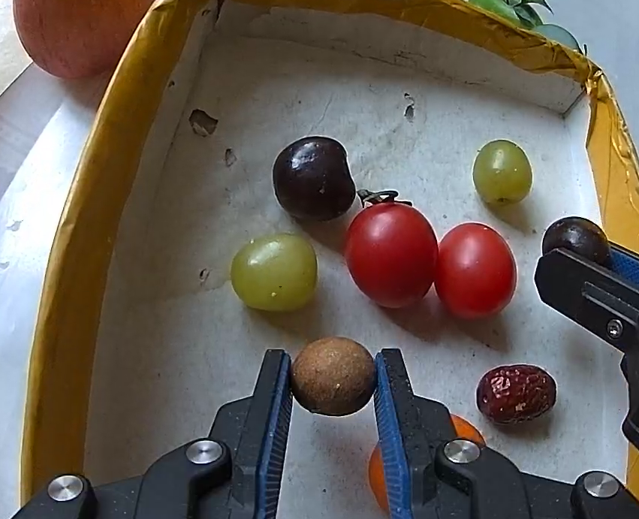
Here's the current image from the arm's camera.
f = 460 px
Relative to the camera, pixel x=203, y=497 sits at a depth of 2.7 in.
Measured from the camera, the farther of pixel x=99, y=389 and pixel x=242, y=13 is pixel x=242, y=13.
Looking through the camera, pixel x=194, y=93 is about 6.4 in away.
